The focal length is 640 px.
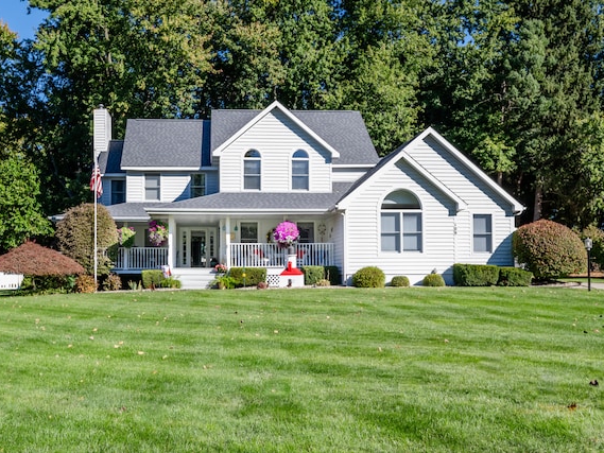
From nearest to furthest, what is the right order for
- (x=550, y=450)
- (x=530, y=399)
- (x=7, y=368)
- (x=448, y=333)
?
(x=550, y=450) < (x=530, y=399) < (x=7, y=368) < (x=448, y=333)

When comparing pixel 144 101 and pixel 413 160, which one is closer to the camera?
pixel 413 160

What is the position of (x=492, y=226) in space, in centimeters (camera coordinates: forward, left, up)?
(2445, -729, 0)

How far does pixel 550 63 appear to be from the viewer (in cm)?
3654

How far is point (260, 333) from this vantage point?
11.2 meters

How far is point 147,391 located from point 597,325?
31.1 ft

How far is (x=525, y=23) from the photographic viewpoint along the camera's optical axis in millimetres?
35679

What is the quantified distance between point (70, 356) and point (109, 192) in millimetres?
23999

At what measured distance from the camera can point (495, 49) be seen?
3922 cm

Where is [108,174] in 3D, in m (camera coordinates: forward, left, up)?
(31.39, 9.45, 2.54)

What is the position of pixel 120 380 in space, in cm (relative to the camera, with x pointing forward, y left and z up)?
(729, 206, -175)

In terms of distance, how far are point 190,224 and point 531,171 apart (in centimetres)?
2035

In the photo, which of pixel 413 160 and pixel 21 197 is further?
pixel 21 197

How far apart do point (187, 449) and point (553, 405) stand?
11.3ft

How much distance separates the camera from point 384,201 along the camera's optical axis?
23796mm

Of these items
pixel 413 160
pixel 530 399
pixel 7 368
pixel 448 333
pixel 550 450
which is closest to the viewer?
pixel 550 450

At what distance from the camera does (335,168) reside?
29375 millimetres

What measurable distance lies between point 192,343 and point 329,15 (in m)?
36.6

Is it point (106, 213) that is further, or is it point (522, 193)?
point (522, 193)

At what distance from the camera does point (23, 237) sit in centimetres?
3190

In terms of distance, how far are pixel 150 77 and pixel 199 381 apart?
106 ft

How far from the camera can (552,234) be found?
22406mm

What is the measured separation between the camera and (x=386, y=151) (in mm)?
37729
